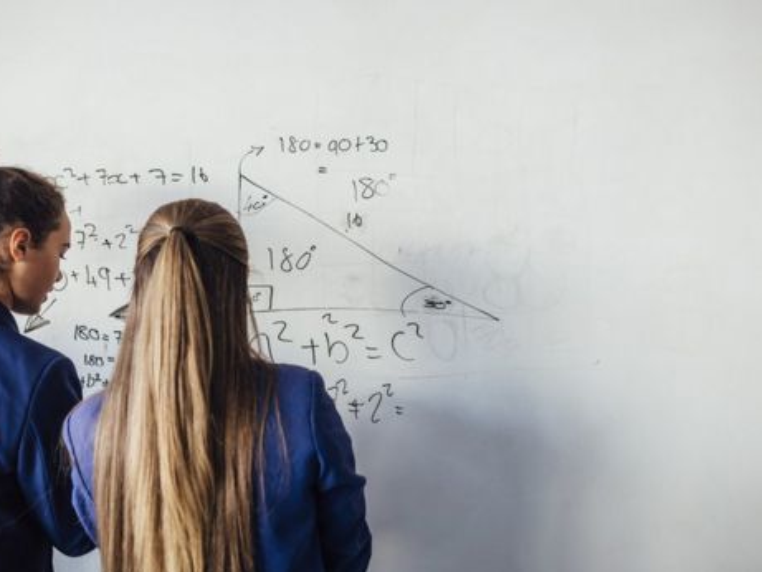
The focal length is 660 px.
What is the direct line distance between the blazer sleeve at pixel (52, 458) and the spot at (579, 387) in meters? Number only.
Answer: 1.01
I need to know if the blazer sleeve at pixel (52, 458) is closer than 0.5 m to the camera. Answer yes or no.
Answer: no
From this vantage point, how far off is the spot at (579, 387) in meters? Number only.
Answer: 1.39
